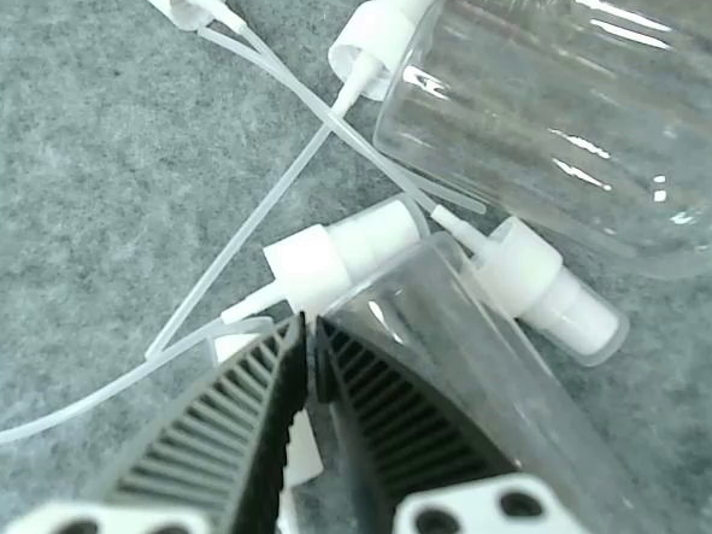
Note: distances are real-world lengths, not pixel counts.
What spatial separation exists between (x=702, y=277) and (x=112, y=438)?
15.5 cm

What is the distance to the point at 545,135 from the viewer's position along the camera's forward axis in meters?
0.135

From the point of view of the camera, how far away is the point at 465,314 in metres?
0.132

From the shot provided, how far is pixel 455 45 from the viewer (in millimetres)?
135

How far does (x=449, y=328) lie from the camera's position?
131mm

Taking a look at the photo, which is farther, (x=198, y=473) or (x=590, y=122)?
(x=590, y=122)

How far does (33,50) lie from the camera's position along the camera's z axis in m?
0.150

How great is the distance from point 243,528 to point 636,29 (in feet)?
0.471

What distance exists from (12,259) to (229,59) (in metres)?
0.077

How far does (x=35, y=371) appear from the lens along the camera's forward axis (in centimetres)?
13.8

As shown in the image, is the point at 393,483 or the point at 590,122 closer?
the point at 393,483

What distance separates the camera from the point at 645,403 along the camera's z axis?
0.460ft

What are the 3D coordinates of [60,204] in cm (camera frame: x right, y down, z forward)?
(-7.8, -1.6, 14.4)

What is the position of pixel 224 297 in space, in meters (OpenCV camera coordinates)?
(-0.034, 0.008, 0.140)

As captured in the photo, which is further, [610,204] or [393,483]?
[610,204]

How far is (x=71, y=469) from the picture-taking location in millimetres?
135

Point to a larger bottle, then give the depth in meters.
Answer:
(583,110), 0.134 meters

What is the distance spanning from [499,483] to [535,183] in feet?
0.275
